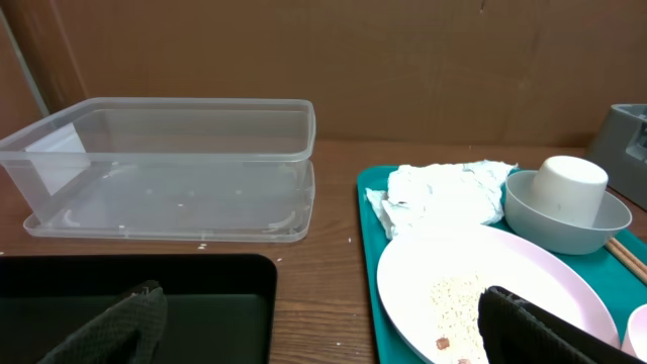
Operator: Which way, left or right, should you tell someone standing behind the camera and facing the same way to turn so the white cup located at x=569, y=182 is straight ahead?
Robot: Right
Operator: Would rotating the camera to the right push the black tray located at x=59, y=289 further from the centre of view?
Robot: Yes
